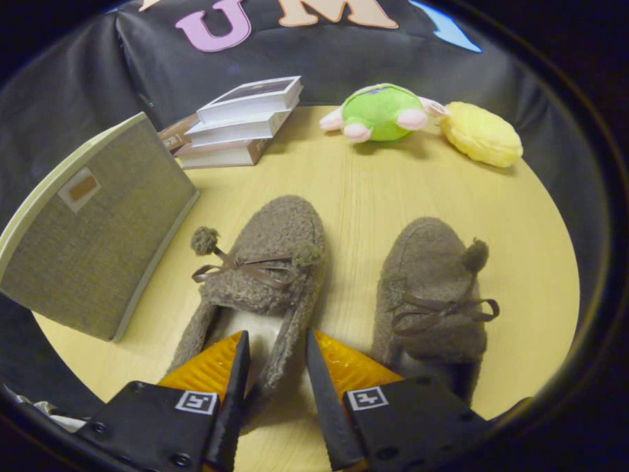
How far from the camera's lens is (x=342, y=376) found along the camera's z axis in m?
0.085

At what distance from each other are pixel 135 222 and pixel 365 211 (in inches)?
10.86

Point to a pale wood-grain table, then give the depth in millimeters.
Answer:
(364, 190), 284 millimeters

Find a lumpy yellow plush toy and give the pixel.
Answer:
[481, 135]

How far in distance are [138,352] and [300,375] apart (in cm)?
19.1

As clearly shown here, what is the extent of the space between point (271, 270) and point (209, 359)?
7.7cm

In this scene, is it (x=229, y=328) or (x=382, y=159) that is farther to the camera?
(x=382, y=159)

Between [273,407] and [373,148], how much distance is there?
416 millimetres

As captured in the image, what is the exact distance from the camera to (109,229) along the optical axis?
17.0 cm

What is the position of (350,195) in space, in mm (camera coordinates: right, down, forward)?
(46, -58, 281)

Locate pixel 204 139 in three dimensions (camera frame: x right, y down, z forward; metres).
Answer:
(-0.185, -0.199, 0.332)

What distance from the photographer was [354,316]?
186 mm

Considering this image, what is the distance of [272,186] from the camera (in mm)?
313

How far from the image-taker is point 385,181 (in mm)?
293

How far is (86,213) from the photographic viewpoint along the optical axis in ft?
0.449

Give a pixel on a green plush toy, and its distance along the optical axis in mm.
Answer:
[382, 114], 291 mm

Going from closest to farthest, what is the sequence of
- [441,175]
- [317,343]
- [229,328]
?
1. [317,343]
2. [229,328]
3. [441,175]

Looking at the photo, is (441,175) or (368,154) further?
(368,154)

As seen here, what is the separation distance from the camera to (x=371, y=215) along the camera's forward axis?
0.257 meters

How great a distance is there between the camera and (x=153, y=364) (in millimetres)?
159

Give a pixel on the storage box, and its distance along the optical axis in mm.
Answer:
(101, 225), 159 mm
